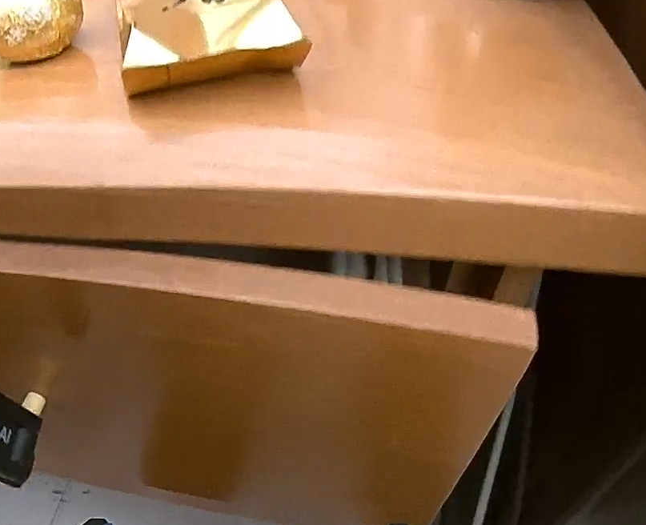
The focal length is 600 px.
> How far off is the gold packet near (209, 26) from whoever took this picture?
Approximately 17.6 cm.
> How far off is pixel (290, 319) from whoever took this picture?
Approximately 17.1 cm.
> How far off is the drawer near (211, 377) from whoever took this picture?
Approximately 20.0 cm.
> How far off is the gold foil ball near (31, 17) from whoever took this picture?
Approximately 18.4 cm.
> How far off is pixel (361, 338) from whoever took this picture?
Approximately 17.3 cm.
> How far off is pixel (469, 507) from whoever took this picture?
Approximately 40.3 cm.
